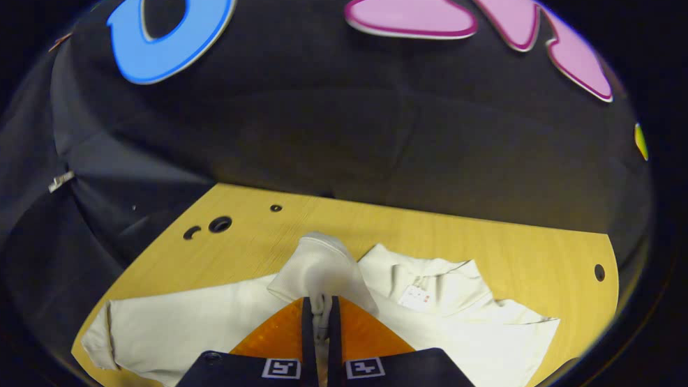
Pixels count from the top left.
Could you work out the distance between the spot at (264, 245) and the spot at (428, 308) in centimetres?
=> About 26.7 centimeters.
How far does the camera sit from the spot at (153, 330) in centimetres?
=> About 16.7 centimeters from the camera.
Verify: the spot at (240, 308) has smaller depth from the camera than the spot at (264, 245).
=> yes
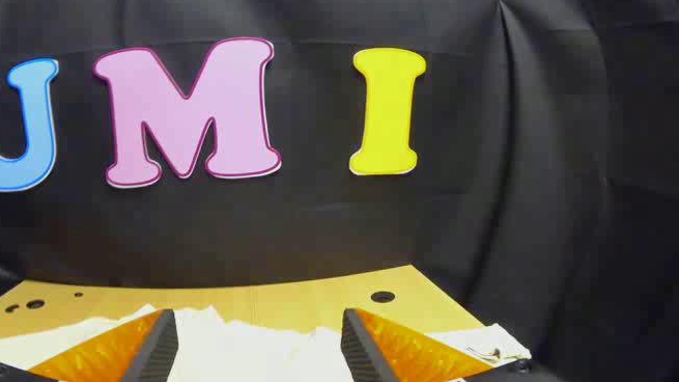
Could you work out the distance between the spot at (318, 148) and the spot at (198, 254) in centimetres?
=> About 37.4 centimeters.
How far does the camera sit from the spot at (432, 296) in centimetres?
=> About 70.7 centimeters from the camera.
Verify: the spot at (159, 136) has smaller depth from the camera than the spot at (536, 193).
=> yes
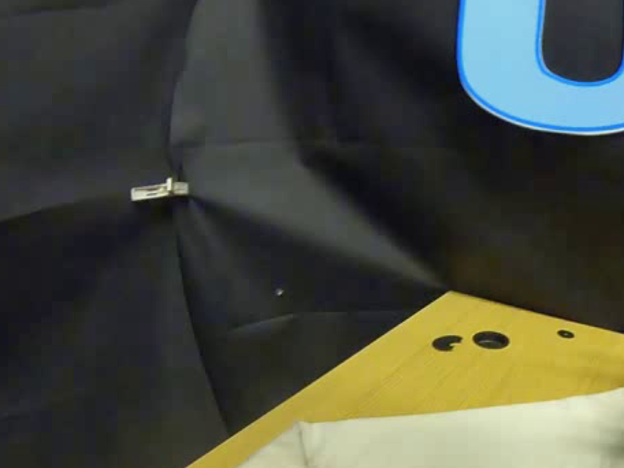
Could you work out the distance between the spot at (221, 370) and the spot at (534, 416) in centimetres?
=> About 56.0 centimeters.
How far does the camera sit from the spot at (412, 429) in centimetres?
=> About 38.7 centimeters from the camera.
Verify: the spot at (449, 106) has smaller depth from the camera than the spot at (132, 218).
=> yes
